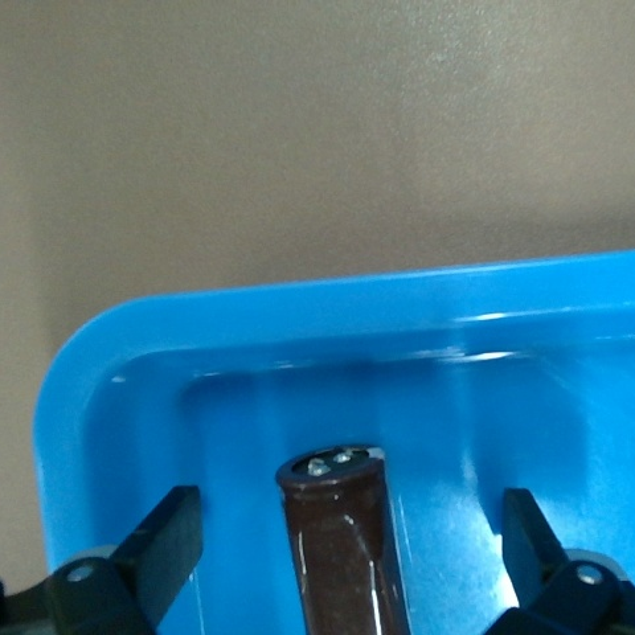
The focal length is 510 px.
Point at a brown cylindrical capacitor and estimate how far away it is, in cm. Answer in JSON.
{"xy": [343, 570], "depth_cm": 12.8}
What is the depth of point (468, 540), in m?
0.151
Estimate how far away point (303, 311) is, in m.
0.119
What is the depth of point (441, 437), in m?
0.150
